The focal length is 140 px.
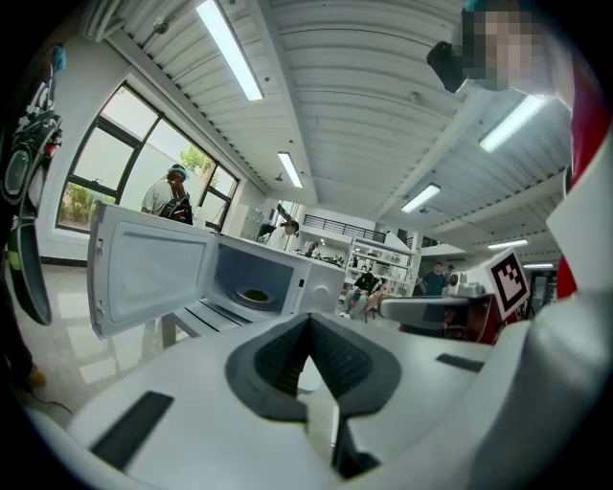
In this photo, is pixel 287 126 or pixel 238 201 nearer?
pixel 287 126

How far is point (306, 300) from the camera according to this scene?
342mm

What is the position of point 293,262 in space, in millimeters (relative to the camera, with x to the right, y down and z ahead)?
(-42, 55, 382)

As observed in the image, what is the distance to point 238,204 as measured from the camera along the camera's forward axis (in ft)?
9.592

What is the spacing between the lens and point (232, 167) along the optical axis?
2529mm

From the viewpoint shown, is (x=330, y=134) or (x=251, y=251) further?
(x=330, y=134)

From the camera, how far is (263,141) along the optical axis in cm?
194.8

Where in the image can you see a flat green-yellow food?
(254, 297)

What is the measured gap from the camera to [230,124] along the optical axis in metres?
1.654

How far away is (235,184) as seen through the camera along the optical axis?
2.928m

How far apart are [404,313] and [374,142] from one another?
6.518 feet

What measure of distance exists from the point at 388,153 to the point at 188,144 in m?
3.006

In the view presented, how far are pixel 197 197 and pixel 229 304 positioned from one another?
8.816ft

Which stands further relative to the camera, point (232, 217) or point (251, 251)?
point (232, 217)

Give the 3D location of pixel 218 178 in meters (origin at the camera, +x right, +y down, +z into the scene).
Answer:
(-1.817, -1.292, 2.490)

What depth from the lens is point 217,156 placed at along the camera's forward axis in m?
2.146

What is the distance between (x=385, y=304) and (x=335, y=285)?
19.7cm

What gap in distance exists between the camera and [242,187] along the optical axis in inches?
116.41
